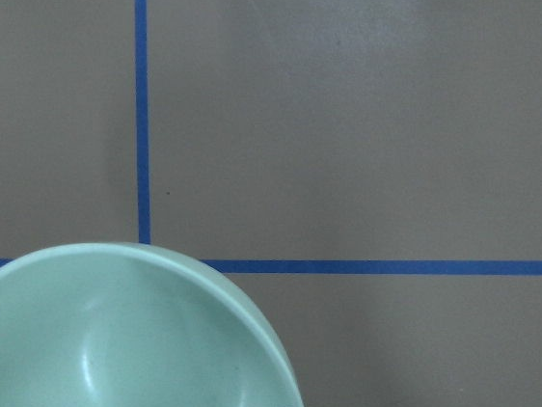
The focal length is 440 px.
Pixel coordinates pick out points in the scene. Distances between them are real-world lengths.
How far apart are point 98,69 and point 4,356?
0.816 feet

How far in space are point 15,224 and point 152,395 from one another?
250 mm

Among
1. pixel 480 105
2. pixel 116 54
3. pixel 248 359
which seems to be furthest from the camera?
pixel 116 54

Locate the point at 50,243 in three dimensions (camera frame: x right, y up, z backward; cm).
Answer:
(-18.4, -3.3, -36.8)

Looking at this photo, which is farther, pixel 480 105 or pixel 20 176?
pixel 20 176

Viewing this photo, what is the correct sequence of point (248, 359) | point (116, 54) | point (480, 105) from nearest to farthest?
point (248, 359) → point (480, 105) → point (116, 54)

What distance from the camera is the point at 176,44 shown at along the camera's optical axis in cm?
34.7

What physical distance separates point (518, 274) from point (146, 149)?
29.1 cm

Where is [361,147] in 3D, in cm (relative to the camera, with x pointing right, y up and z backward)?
(6.7, 4.2, -32.9)

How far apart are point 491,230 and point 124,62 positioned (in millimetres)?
306

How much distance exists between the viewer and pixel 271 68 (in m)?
0.336

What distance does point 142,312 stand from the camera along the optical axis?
19.4 centimetres

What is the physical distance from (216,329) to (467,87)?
0.811ft

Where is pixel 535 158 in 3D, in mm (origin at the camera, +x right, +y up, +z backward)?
(184, 31, -312)

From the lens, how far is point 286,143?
0.337 metres

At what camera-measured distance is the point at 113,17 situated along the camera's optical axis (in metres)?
0.354

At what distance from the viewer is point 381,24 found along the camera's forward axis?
1.062 ft

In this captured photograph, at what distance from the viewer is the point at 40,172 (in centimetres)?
36.7

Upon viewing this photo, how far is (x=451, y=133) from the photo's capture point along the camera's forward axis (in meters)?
0.320

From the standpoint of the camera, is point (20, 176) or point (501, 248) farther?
point (20, 176)

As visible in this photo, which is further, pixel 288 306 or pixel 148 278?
pixel 288 306

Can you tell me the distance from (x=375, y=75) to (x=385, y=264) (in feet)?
0.456

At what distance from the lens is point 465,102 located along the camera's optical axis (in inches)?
12.51
